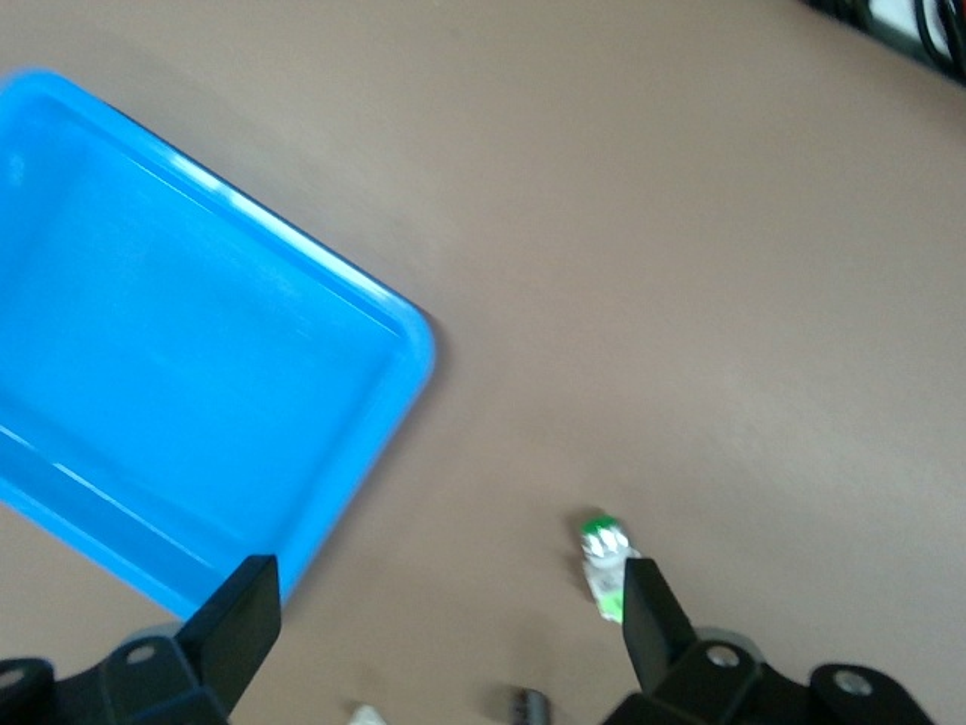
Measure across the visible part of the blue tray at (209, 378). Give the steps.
True span ~ 26.1 cm
Opposite edges: (30, 518), (242, 195)
Span in pixels = sqrt((242 - 30)**2 + (518 - 195)**2) = 386 px
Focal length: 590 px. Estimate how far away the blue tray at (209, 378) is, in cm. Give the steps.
Depth = focal length * true span / span in pixels = 590 * 26.1 / 386 = 39.9 cm
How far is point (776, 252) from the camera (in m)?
0.38
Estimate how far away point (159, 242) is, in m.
0.40
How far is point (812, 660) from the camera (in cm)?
40.3
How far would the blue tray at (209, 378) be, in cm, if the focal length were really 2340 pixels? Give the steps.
Depth = focal length * true span / span in pixels = 2340 * 26.1 / 386 = 158.2 cm
